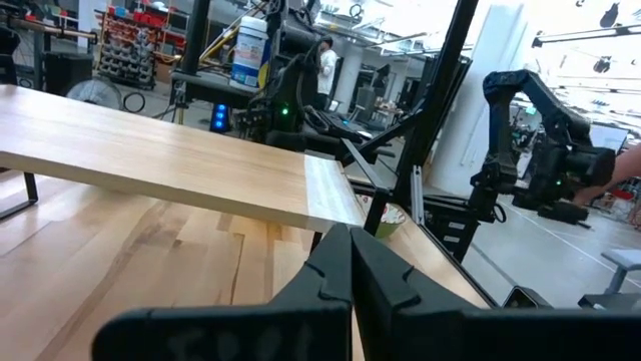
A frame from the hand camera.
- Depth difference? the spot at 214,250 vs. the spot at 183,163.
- 130 millimeters.
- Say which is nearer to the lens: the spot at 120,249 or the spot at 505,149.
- The spot at 120,249.
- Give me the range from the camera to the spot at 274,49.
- 696 millimeters.
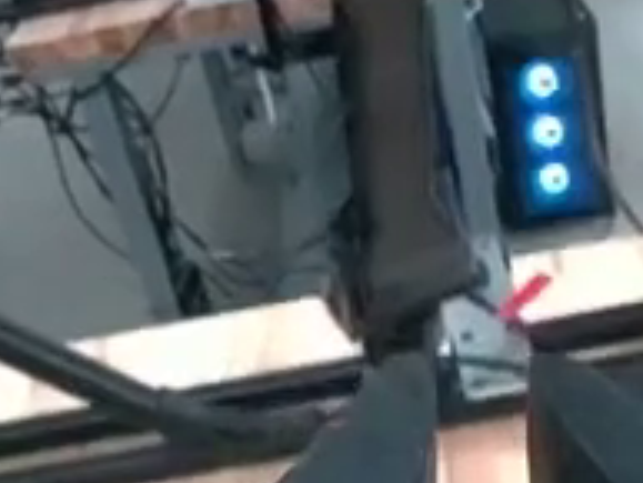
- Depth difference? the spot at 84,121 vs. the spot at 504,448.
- 1260 millimeters.
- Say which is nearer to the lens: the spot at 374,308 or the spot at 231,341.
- The spot at 374,308.
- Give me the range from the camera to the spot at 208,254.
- 2400 millimeters.
